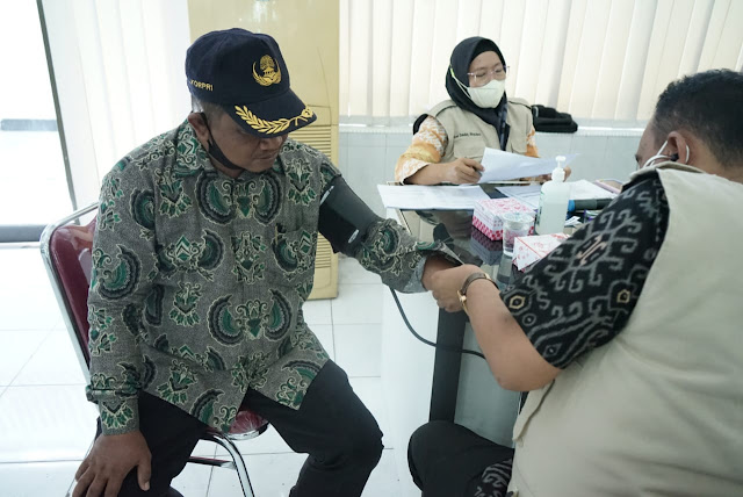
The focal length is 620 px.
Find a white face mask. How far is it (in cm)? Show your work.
Location: (483, 92)
Opposite edges: (452, 77), (502, 98)
Apparent size = √((502 - 452)² + (98 - 77)²) = 54 px
Physical size ≈ 15.1 cm
Depth = focal length · physical size / apparent size = 620 · 15.1 / 54 = 173.4 cm
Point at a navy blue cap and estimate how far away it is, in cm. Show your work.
Location: (246, 81)
Opposite edges: (195, 41), (302, 127)
Apparent size = √((302 - 195)² + (127 - 41)²) = 137 px
Physical size ≈ 22.1 cm
Depth = focal length · physical size / apparent size = 620 · 22.1 / 137 = 100.0 cm
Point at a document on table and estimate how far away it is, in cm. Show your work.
Location: (431, 196)
Opposite edges: (380, 195), (489, 197)
Apparent size = √((489 - 380)² + (197 - 195)²) = 109 px
Physical size ≈ 26.3 cm
Depth = focal length · physical size / apparent size = 620 · 26.3 / 109 = 149.6 cm
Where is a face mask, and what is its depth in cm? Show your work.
Location: (217, 150)
Opposite edges: (201, 113), (232, 170)
Apparent size = √((232 - 201)² + (170 - 113)²) = 65 px
Physical size ≈ 11.2 cm
Depth = focal length · physical size / apparent size = 620 · 11.2 / 65 = 106.8 cm
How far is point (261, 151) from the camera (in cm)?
106.0
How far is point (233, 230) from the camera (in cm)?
112.0
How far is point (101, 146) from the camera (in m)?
2.429
